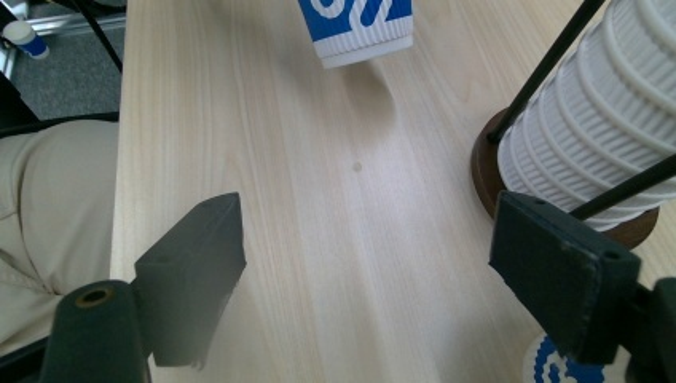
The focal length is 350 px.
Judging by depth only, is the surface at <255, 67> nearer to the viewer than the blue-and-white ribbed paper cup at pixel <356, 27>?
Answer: No.
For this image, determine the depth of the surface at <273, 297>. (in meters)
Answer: 0.19 m.
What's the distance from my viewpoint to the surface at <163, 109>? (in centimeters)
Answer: 24 cm.
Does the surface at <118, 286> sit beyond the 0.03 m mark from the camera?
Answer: Yes.
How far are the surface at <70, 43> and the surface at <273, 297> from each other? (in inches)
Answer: 55 in.
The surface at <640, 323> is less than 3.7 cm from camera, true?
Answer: No.
